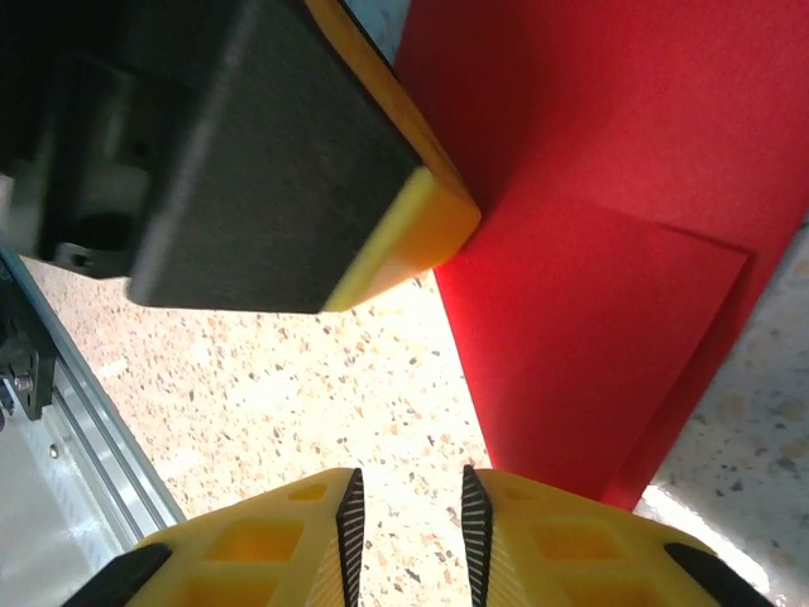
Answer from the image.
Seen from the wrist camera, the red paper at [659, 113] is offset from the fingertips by 1.8 inches to the right.
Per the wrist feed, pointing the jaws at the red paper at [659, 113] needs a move up.
